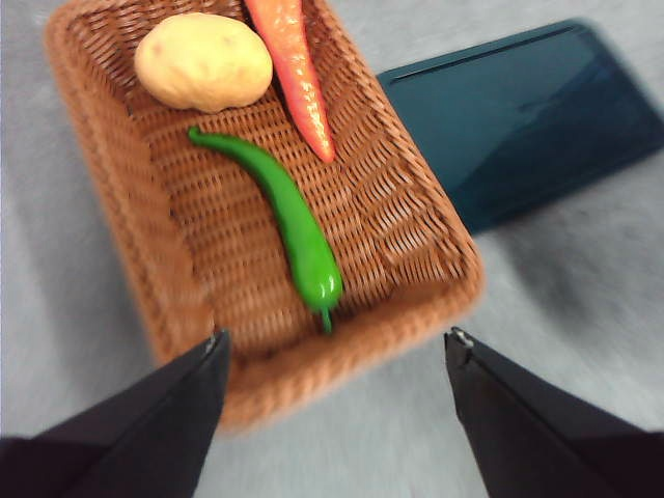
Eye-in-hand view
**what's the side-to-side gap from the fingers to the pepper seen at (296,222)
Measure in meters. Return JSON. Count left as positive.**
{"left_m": 0.029}

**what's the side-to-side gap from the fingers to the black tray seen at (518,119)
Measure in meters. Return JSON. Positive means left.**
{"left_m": -0.158}

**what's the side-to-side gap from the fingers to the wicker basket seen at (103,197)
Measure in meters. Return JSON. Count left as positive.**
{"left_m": 0.136}

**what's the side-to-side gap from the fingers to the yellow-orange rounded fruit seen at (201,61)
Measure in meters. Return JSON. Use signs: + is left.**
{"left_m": 0.092}

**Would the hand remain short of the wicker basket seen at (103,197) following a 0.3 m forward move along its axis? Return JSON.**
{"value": false}

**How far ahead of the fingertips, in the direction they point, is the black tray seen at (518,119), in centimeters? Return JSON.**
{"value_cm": 33.0}

